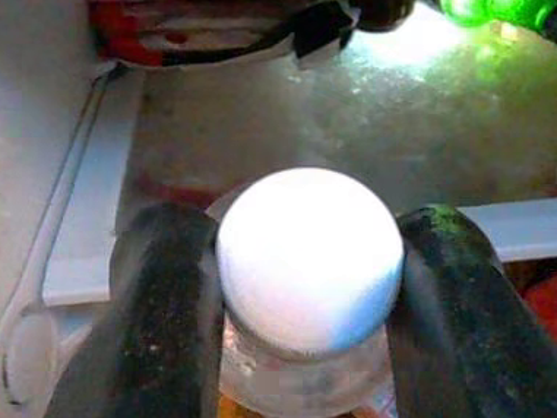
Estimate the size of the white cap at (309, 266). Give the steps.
Actual span ≈ 2.9 cm
Opposite edges: (309, 168), (309, 354)
Apparent span = 354 - 168 = 186 px
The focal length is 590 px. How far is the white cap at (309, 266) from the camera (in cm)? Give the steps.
Depth = focal length × actual span / apparent span = 590 × 2.9 / 186 = 9.2 cm
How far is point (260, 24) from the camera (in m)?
0.441
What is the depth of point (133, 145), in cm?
37.9
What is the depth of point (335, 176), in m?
0.094
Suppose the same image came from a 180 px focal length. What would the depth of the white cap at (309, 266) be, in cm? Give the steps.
Depth = focal length × actual span / apparent span = 180 × 2.9 / 186 = 2.8 cm
